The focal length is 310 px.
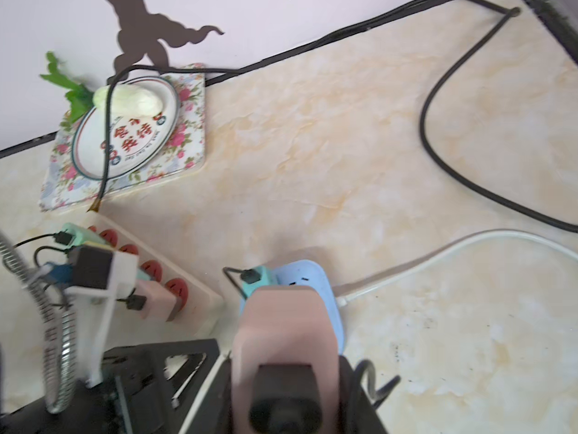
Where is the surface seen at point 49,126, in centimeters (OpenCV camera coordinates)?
(-47.8, -16.9, 60.4)

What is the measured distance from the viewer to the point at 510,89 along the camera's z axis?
375mm

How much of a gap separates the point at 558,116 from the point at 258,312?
42.6 cm

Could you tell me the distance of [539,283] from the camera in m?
0.29

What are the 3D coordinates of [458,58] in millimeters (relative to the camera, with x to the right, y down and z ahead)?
(230, -201, 413)

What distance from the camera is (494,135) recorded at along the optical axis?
0.36 m

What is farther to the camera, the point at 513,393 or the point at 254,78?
the point at 254,78

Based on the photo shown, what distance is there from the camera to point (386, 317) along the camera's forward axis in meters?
0.32

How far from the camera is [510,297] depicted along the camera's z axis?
0.30 meters

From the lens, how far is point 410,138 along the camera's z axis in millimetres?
387

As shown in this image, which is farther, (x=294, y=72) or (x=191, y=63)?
(x=191, y=63)

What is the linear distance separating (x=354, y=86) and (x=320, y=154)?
0.375 ft

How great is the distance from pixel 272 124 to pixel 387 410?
0.35 metres

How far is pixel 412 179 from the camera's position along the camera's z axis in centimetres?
36.6

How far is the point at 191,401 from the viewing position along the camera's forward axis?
25.4cm

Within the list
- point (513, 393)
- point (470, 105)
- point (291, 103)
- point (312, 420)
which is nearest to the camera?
point (312, 420)

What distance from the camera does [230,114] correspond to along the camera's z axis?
1.594 ft

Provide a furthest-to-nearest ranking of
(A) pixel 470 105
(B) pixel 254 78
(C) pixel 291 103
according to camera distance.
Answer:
(B) pixel 254 78 → (C) pixel 291 103 → (A) pixel 470 105

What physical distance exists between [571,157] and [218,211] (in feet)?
1.34

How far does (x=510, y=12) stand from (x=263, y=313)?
533 millimetres

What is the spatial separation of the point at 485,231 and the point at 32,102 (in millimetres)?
747

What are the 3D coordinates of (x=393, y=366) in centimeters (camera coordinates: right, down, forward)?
(9.8, 13.0, 30.0)

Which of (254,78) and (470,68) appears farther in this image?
(254,78)
